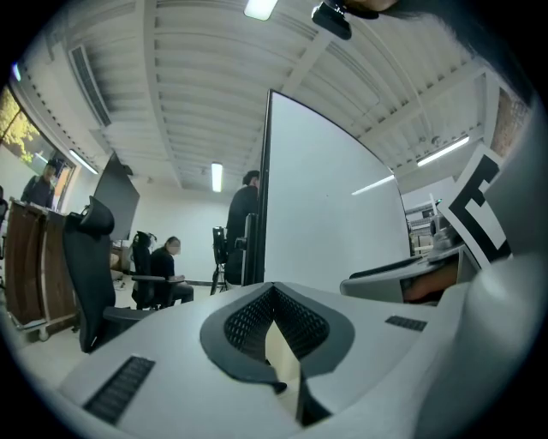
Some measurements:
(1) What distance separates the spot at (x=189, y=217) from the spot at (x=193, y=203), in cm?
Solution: ~41.6 cm.
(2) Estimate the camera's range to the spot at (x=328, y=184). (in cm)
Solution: ~39.1 cm.
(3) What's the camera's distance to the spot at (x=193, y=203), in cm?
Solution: ~335.6 cm.
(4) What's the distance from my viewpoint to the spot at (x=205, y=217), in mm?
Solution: ~3419 mm.
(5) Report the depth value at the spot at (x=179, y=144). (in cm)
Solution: ~223.2 cm.
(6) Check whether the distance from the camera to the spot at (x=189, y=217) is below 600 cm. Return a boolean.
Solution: True
